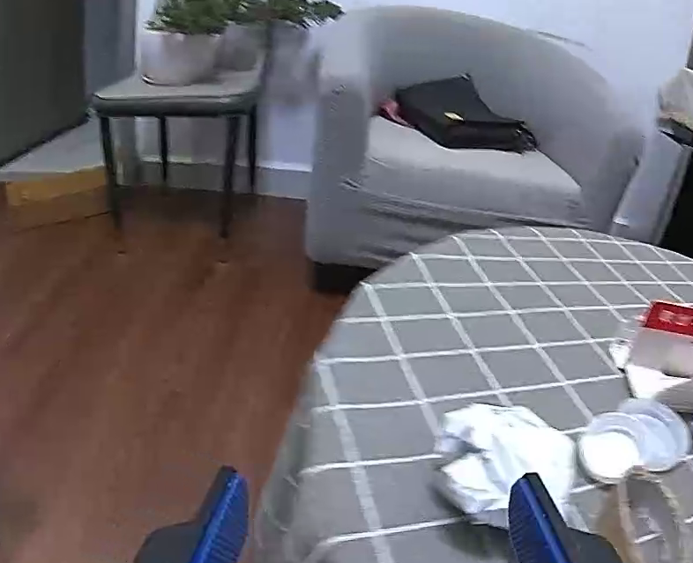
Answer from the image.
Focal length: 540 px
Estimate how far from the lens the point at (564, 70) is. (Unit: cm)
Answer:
Looking through the camera, the point at (564, 70) is about 124.2 cm away.
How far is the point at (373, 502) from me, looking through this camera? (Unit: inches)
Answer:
The camera is separated from the point at (373, 502) by 7.4 in.
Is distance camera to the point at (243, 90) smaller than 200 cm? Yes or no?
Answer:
Yes
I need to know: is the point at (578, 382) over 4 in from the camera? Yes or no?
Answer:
Yes
